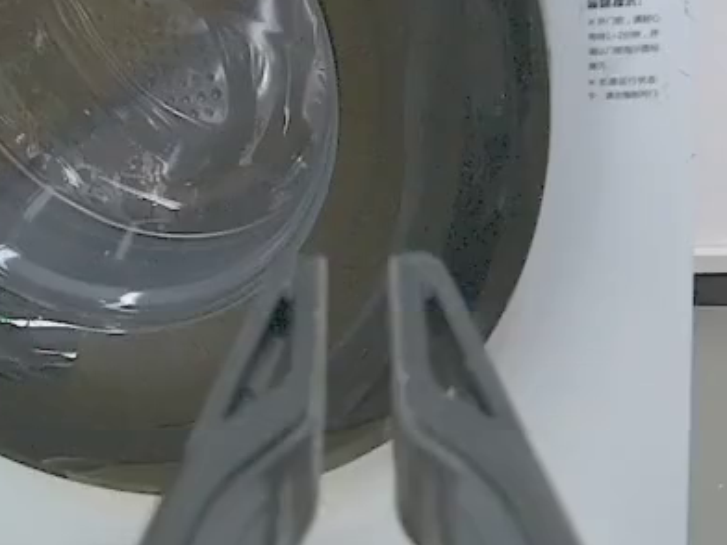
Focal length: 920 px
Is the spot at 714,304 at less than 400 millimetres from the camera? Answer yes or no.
No
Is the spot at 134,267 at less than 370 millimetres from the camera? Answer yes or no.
No
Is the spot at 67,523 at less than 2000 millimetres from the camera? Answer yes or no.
Yes
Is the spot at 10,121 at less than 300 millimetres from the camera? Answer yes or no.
No
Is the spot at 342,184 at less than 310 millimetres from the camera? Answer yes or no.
No
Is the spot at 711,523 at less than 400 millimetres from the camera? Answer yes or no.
No
